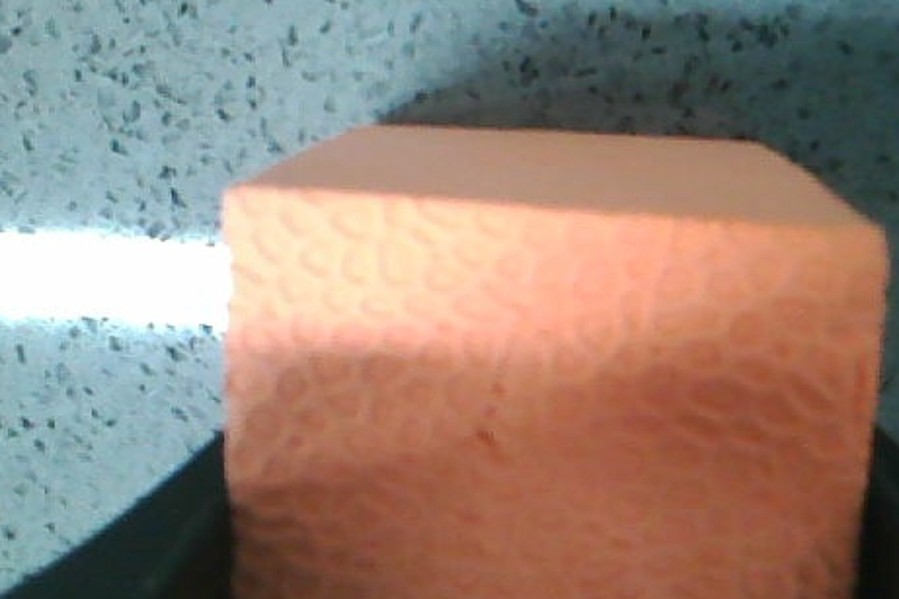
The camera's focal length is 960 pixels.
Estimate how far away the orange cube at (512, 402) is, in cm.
8.8
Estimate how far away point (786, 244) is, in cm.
8.5
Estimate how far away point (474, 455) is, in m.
0.089
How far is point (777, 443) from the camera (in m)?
0.087
